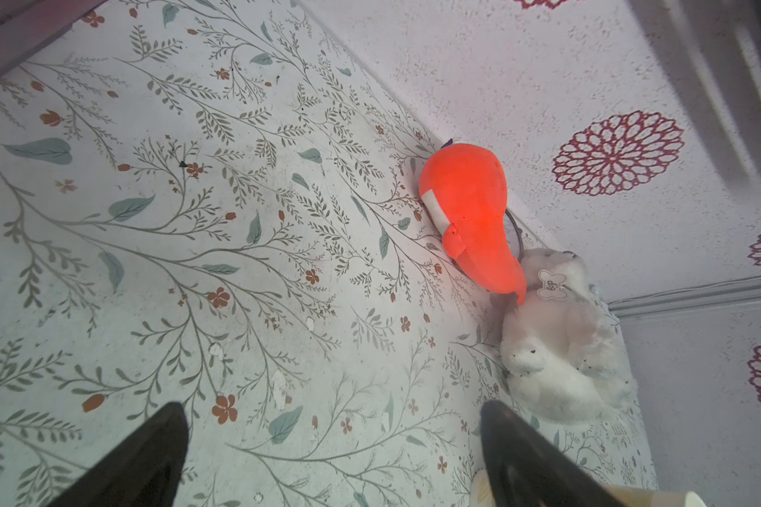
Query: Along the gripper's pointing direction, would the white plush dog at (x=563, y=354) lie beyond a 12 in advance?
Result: no
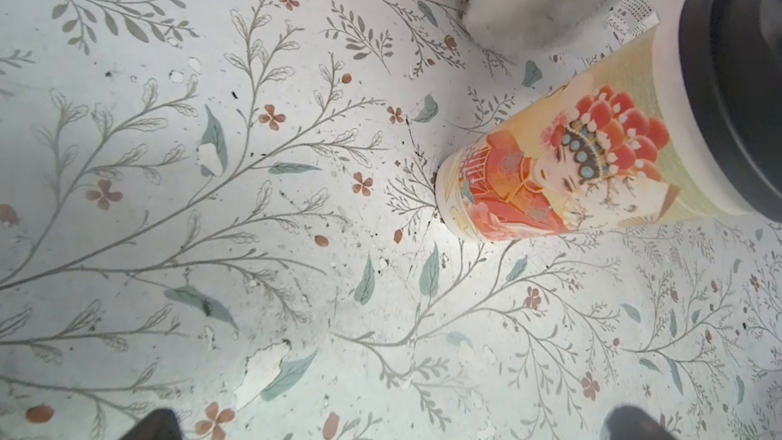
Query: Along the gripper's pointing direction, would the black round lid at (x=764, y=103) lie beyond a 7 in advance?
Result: no
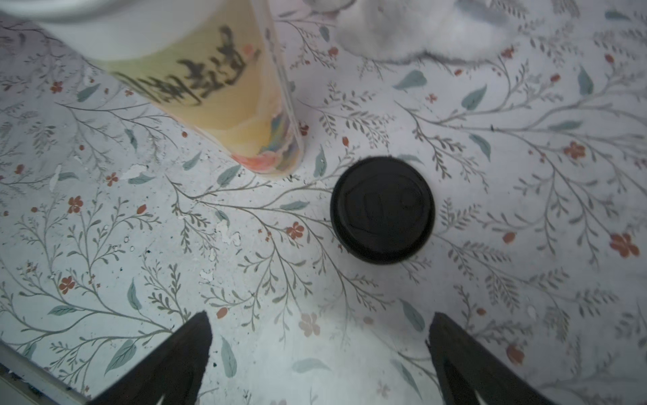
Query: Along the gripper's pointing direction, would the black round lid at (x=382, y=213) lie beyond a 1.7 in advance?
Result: yes
